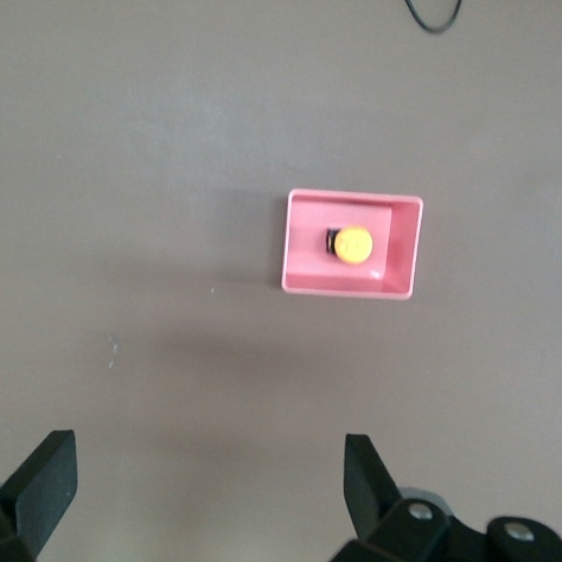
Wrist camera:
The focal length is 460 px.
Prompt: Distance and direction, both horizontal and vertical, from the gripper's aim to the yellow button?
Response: Centering the claw on the yellow button means moving it 13.0cm to the right and 6.1cm up.

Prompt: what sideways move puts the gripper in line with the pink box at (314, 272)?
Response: The left-right offset of the pink box with respect to the end effector is 10.1cm to the right.

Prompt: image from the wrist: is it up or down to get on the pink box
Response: To face the pink box head-on, the arm should shift in its camera frame up.

